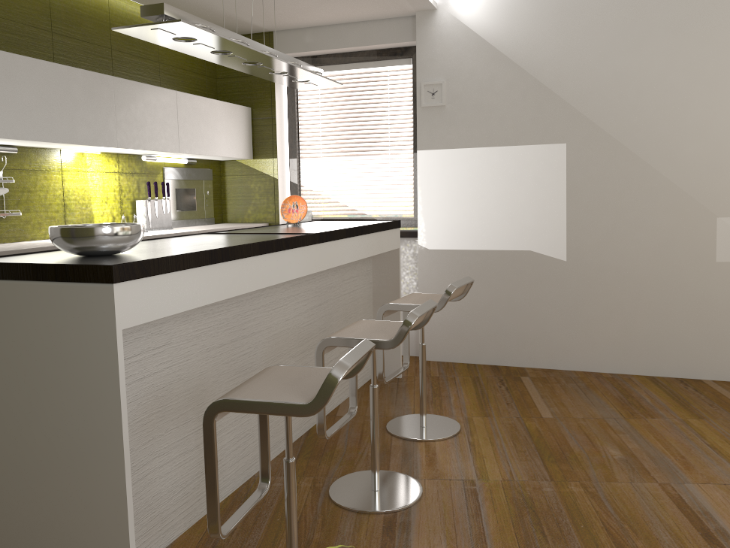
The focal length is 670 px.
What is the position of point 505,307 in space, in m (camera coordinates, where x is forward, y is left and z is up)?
(5.02, -1.06, -0.25)

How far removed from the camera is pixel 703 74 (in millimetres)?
4402

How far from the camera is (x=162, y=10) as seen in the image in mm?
2583

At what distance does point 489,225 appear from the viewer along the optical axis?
16.4ft

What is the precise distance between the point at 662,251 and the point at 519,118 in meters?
1.36

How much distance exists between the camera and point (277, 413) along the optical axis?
190cm

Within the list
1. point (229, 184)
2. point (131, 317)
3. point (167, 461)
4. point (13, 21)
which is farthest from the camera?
point (229, 184)

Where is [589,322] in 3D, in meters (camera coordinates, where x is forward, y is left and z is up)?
(4.84, -1.62, -0.35)

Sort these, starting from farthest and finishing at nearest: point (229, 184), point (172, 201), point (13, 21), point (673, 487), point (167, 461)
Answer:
point (229, 184)
point (172, 201)
point (13, 21)
point (673, 487)
point (167, 461)

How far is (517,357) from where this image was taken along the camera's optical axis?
5.04 m

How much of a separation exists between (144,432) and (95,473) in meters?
0.36

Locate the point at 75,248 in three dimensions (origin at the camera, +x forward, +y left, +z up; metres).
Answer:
(2.21, 0.96, 0.09)

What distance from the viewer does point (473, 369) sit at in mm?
4997

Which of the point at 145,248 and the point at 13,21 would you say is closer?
the point at 145,248

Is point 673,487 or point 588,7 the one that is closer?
point 673,487

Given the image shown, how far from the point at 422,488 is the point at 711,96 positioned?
3.27m

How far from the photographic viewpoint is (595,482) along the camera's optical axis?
3038 mm

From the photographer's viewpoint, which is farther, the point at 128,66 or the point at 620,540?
the point at 128,66

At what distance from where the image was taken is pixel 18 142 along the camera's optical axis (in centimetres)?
355

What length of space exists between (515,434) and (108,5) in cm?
379

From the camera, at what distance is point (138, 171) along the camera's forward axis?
4792 mm

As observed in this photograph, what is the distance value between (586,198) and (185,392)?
326 cm

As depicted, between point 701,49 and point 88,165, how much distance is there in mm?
4087
